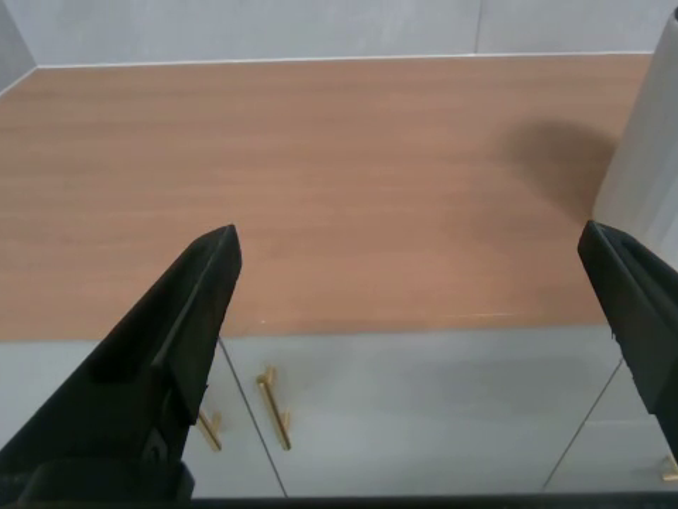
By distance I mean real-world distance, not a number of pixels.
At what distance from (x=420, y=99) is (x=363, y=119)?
0.109 metres

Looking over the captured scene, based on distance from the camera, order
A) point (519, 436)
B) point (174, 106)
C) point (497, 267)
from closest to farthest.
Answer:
point (497, 267) → point (519, 436) → point (174, 106)

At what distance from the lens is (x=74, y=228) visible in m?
0.516

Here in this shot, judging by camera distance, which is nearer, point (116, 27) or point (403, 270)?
point (403, 270)

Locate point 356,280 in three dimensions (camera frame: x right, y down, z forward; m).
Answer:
(0.018, 0.024, 0.427)

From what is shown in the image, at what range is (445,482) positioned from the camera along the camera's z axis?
0.748 metres

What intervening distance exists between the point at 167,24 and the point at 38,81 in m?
0.240

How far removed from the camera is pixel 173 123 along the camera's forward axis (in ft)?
2.242

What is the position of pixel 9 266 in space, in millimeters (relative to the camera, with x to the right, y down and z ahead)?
(-325, 12, 479)

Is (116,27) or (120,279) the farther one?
(116,27)

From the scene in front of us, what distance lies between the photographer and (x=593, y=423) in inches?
22.58

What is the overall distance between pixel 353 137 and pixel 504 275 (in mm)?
302

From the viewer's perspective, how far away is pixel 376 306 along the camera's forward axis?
0.402m

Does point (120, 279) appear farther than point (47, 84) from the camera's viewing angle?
No

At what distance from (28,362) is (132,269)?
0.122m

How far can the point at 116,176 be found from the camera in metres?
0.586

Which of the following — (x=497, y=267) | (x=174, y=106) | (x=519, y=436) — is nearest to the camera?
(x=497, y=267)

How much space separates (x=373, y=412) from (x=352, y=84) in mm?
518

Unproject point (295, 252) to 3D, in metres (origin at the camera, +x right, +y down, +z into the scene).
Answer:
(-0.041, -0.002, 0.462)

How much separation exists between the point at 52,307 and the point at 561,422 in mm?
588

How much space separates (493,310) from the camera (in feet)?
1.278

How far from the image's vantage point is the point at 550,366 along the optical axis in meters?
0.461

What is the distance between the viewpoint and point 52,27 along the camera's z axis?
0.832 m
